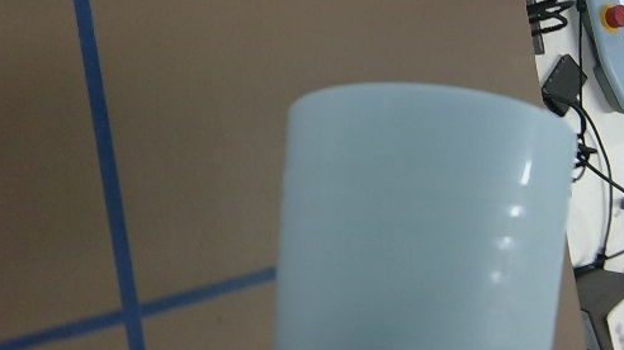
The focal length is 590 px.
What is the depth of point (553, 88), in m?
0.707
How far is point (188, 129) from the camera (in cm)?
41.3
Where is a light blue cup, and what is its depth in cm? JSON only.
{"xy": [426, 193], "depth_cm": 11.5}
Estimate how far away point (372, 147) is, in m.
0.118
